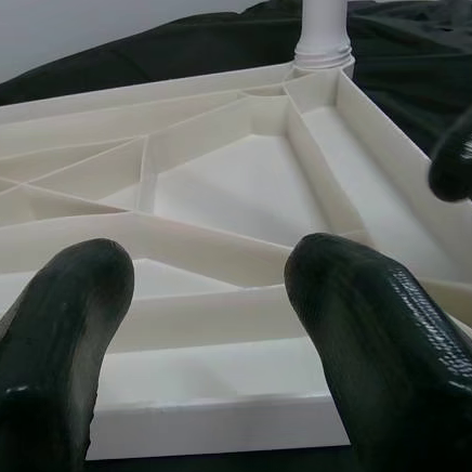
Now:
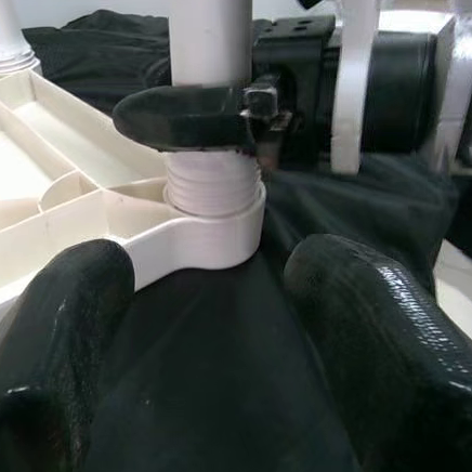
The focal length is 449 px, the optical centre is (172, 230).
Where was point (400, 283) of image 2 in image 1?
on the gripper
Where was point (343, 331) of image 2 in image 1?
on the gripper
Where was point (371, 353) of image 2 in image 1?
on the gripper
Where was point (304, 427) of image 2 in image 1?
out of view
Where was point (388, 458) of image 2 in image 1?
on the gripper
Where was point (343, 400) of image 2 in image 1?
on the gripper
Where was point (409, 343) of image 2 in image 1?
on the gripper
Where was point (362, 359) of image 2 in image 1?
on the gripper
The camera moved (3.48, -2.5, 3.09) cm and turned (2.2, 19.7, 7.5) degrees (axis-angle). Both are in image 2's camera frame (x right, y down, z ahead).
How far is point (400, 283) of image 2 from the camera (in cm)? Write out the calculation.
Match in image 1: it moves with the camera, so can't triangulate
Depth ≈ 7.0 cm
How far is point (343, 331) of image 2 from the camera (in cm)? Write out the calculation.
Match in image 1: it moves with the camera, so can't triangulate
Depth ≈ 7.4 cm
